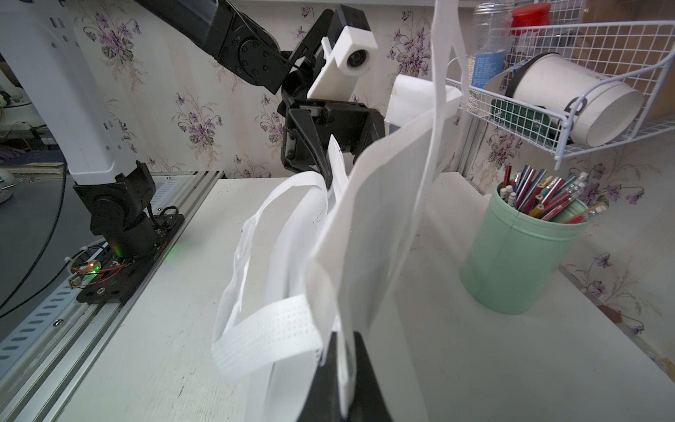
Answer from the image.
### Measured from the camera, is the point at 60,368 farther than the point at 296,181?
Yes

### Which is the far one, the point at 459,250 or the point at 585,352?
The point at 459,250

### What is the Euclidean distance between the point at 567,327 and the point at 459,250?
About 6.8 in

### Estimate the camera's range to the point at 503,89.
About 14.4 in

